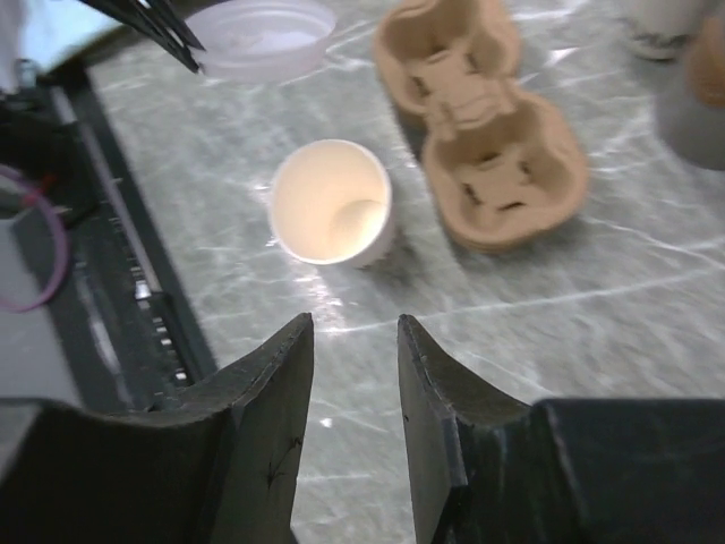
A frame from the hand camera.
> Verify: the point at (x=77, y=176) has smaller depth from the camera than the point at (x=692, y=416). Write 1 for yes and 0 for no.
0
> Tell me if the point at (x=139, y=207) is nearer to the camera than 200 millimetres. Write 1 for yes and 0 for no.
0
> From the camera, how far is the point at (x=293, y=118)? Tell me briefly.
It's roughly 446 millimetres from the lens.
